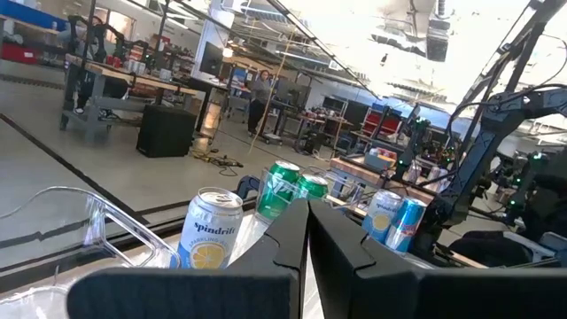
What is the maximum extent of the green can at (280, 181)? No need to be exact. 12 centimeters
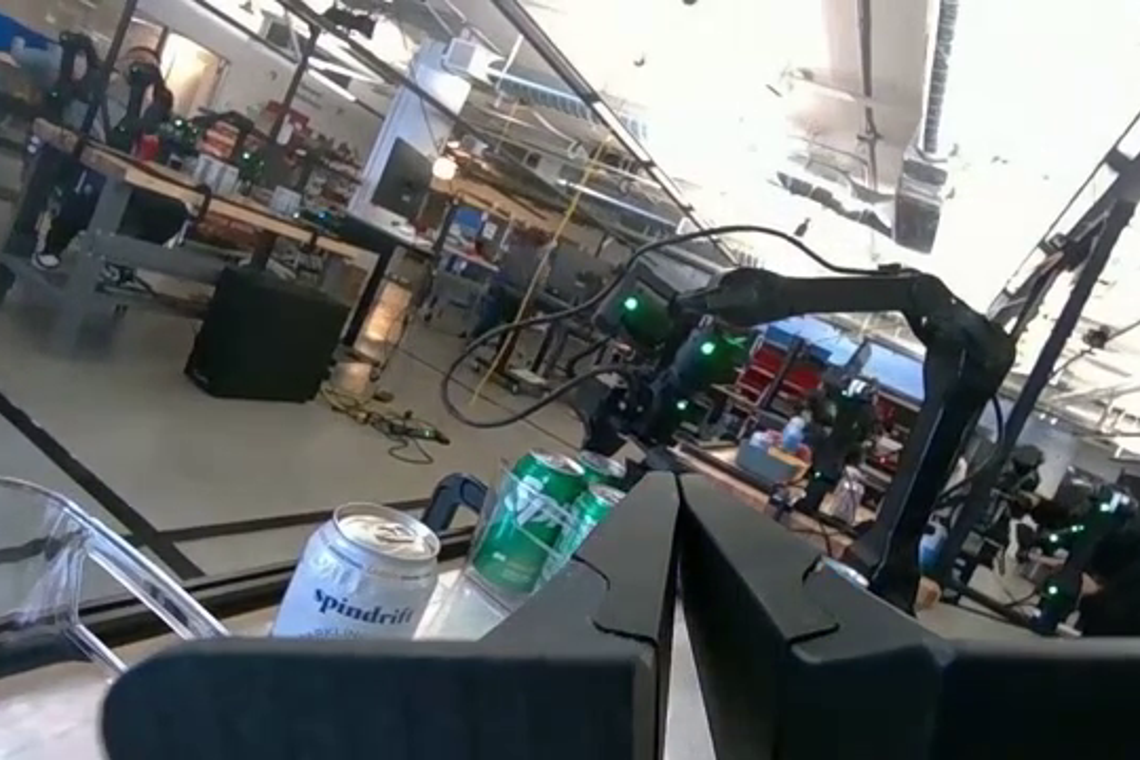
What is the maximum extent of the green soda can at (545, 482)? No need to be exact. 13 centimeters
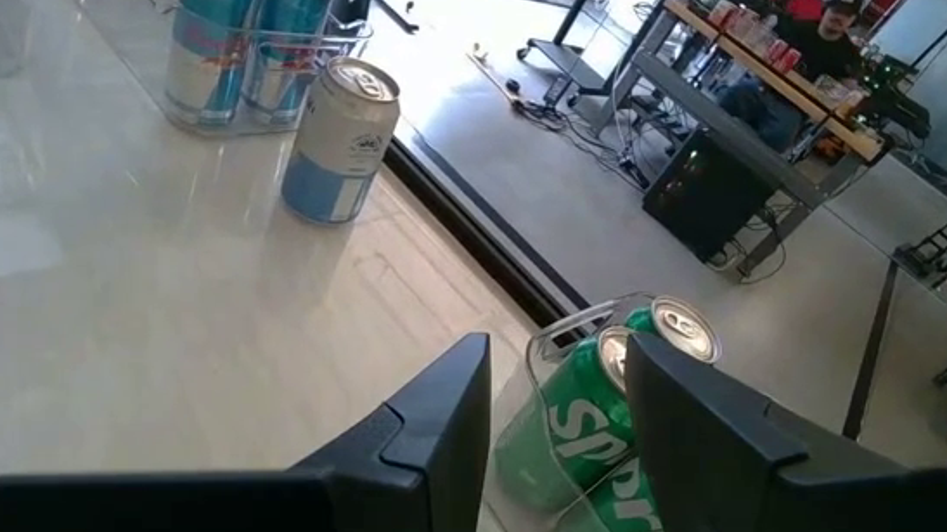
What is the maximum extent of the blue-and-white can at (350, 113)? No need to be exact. 13 centimeters
